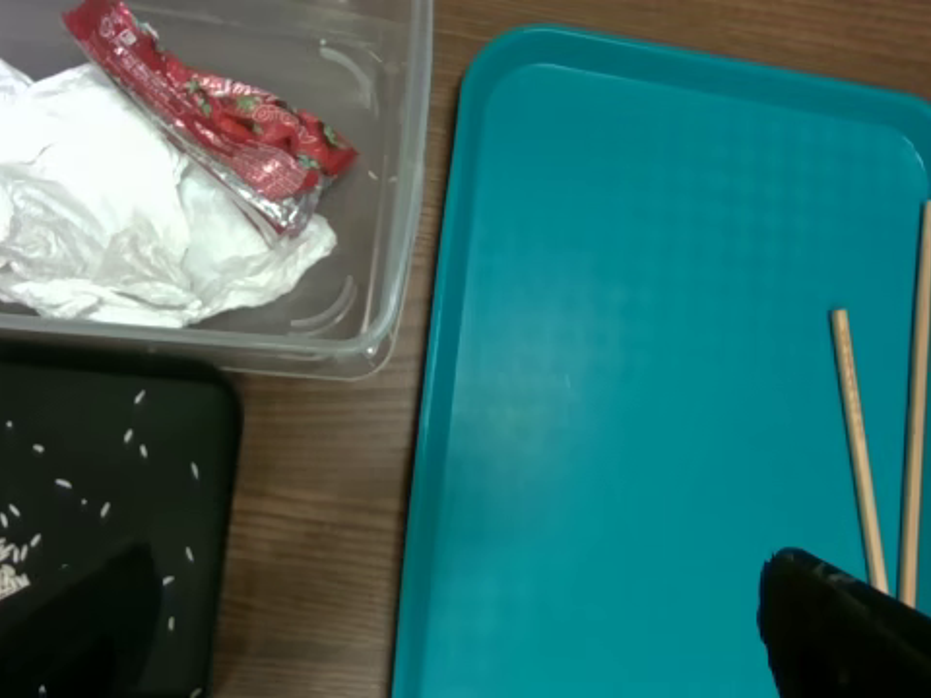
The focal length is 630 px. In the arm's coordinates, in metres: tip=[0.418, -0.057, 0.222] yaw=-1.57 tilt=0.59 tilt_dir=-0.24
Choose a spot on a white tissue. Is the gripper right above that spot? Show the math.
White tissue: pixel (55, 204)
Where the gripper would land: (389, 466)
Offset right in the picture ≈ -0.153 m
Offset up in the picture ≈ 0.116 m
Picture right, in the arm's axes = (cos(yaw), sin(yaw)) = (cos(-1.57), sin(-1.57)) = (0.001, -1.000)
Picture up, in the arm's axes = (-sin(yaw), cos(yaw)) = (1.000, 0.001)
Move = offset right * picture right + offset up * picture up = -0.153 * (0.001, -1.000) + 0.116 * (1.000, 0.001) = (0.116, 0.153) m
Goal = tip + move = (0.418, -0.057) + (0.116, 0.153) = (0.534, 0.096) m
Distance to move = sqrt(0.116^2 + 0.153^2) = 0.192 m
Lined up (within 0.02 m)? 0.192 >= 0.02, so no
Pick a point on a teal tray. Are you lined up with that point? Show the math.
Teal tray: pixel (691, 190)
Where the gripper would land: (389, 466)
Offset right in the picture ≈ 0.165 m
Offset up in the picture ≈ 0.154 m
Picture right, in the arm's axes = (cos(yaw), sin(yaw)) = (cos(-1.57), sin(-1.57)) = (0.001, -1.000)
Picture up, in the arm's axes = (-sin(yaw), cos(yaw)) = (1.000, 0.001)
Move = offset right * picture right + offset up * picture up = 0.165 * (0.001, -1.000) + 0.154 * (1.000, 0.001) = (0.154, -0.165) m
Goal = tip + move = (0.418, -0.057) + (0.154, -0.165) = (0.572, -0.222) m
Distance to move = sqrt(0.154^2 + (-0.165)^2) = 0.226 m
Lined up (within 0.02 m)? 0.226 >= 0.02, so no
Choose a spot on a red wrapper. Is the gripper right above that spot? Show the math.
Red wrapper: pixel (274, 154)
Where the gripper would land: (389, 466)
Offset right in the picture ≈ -0.058 m
Offset up in the picture ≈ 0.143 m
Picture right, in the arm's axes = (cos(yaw), sin(yaw)) = (cos(-1.57), sin(-1.57)) = (0.001, -1.000)
Picture up, in the arm's axes = (-sin(yaw), cos(yaw)) = (1.000, 0.001)
Move = offset right * picture right + offset up * picture up = -0.058 * (0.001, -1.000) + 0.143 * (1.000, 0.001) = (0.143, 0.058) m
Goal = tip + move = (0.418, -0.057) + (0.143, 0.058) = (0.561, 0.001) m
Distance to move = sqrt(0.143^2 + 0.058^2) = 0.154 m
Lined up (within 0.02 m)? 0.154 >= 0.02, so no
